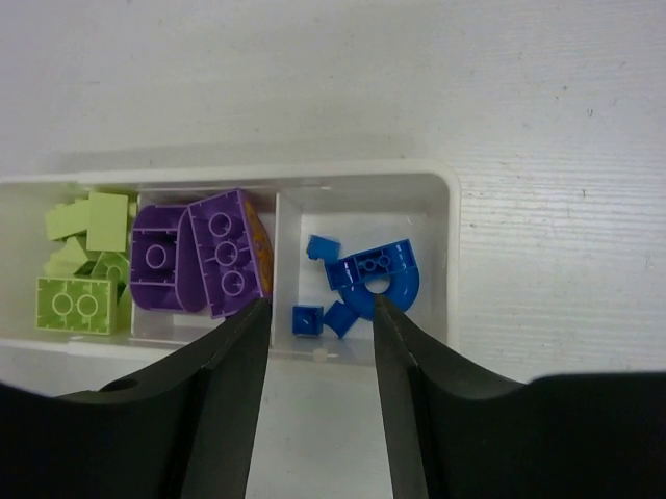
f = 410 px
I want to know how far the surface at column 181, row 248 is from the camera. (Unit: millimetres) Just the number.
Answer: 219
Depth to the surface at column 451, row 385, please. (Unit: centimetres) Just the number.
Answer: 7.0
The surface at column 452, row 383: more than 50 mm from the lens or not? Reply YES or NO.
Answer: YES.
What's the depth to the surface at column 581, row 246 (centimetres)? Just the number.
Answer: 21.8
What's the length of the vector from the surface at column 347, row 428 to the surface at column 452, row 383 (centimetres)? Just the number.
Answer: 18.8
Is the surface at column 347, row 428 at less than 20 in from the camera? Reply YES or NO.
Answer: YES.
